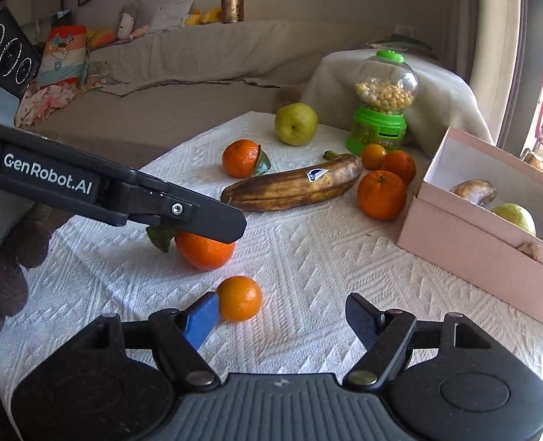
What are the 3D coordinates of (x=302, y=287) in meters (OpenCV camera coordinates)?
(0.022, 0.048, 0.194)

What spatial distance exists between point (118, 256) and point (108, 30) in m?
1.930

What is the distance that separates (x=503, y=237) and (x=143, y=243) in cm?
29.9

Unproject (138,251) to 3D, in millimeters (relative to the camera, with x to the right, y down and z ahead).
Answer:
(-116, 26, 219)

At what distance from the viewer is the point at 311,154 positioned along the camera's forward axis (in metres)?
0.354

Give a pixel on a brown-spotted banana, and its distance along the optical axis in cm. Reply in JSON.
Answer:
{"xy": [297, 188], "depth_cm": 24.7}

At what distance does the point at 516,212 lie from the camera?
0.172 metres

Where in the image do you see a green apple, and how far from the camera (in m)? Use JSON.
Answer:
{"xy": [296, 123], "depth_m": 0.347}

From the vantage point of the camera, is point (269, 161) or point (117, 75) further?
point (117, 75)

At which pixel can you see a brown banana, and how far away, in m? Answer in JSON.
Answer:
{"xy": [474, 192], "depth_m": 0.239}

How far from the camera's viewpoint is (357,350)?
0.154m

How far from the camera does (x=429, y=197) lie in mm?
185

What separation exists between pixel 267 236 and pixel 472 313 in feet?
0.608

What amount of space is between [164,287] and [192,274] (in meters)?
0.024

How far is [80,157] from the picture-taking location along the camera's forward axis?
64mm

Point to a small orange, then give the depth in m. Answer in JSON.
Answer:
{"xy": [240, 299], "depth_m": 0.163}

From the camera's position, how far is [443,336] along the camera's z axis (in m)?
0.067

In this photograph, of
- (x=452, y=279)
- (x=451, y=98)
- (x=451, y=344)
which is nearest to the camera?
(x=451, y=344)

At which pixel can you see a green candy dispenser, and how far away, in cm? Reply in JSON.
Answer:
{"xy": [384, 105], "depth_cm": 30.6}

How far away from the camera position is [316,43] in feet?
2.806

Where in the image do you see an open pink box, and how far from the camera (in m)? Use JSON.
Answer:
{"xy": [474, 249], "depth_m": 0.174}

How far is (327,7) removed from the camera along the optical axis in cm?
92.4

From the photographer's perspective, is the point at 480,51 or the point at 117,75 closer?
the point at 480,51
